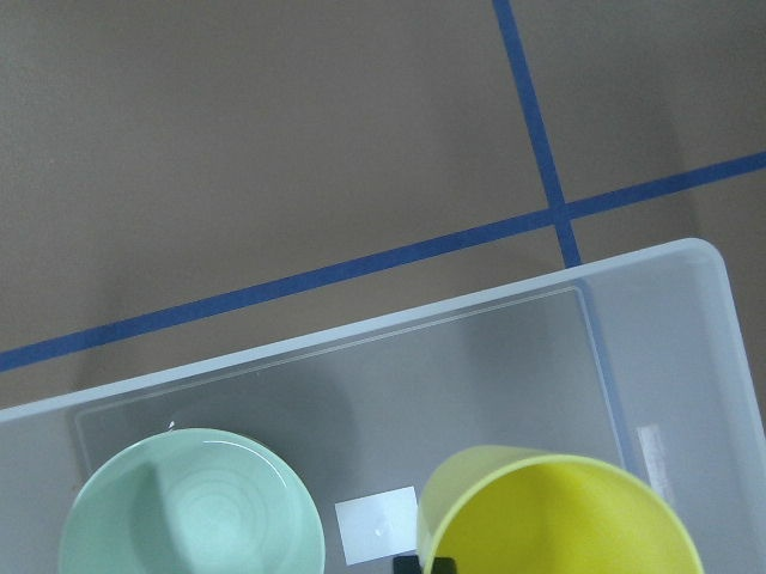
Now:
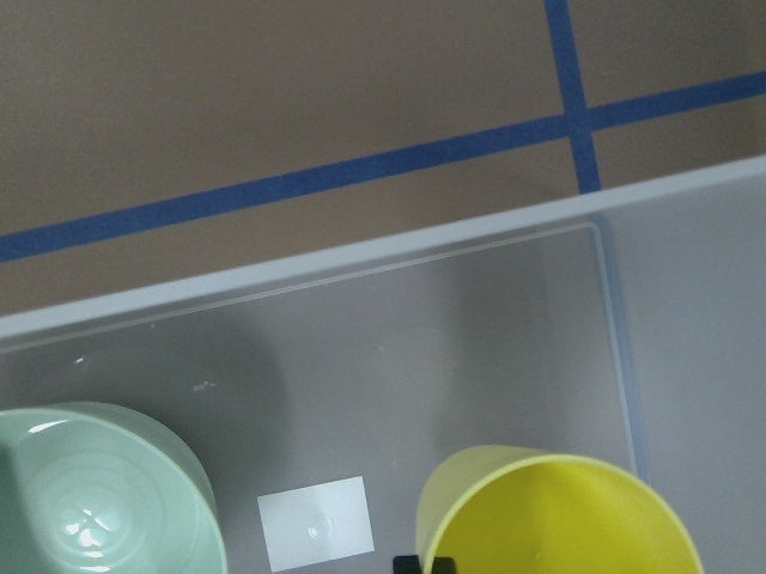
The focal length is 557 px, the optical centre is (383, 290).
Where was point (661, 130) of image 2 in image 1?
[622, 216]
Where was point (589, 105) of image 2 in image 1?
[567, 201]
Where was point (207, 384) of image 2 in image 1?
[297, 416]
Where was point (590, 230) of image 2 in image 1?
[575, 292]
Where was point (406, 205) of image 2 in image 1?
[437, 279]
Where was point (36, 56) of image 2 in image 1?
[180, 189]
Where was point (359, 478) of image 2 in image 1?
[411, 488]
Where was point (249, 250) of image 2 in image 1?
[326, 316]
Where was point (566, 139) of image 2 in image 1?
[552, 226]
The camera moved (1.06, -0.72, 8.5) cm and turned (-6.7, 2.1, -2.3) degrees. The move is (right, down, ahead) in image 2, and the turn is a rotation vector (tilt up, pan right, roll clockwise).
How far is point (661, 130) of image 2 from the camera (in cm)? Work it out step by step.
In image 1: (622, 216)
Lens distortion: small
Without the rotation = (622, 216) rotated by (6.7, -2.1, 2.3) degrees = (607, 159)
Shift in x = 607 - 661 = -54 px
Pixels from centre = 607 - 383 = 224 px
Depth = (focal length * move right - pixels from centre * move ahead) / shift = (557 * 1.06 - 224 * 8.5) / (-54) = (590.42 - 1904) / (-54) = -1313.58 / (-54) = 24.3 cm
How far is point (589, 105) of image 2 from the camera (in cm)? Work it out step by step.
In image 1: (567, 201)
Lens distortion: small
Without the rotation = (567, 201) rotated by (6.7, -2.1, 2.3) degrees = (554, 141)
Shift in y = 141 - 105 = 36 px
Pixels from centre = 141 - 290 = -149 px
Depth = (focal length * move down - pixels from centre * move ahead) / shift = (557 * (-0.72) - (-149) * 8.5) / 36 = (-401.04 - (-1266.5)) / 36 = 865.46 / 36 = 24.0 cm
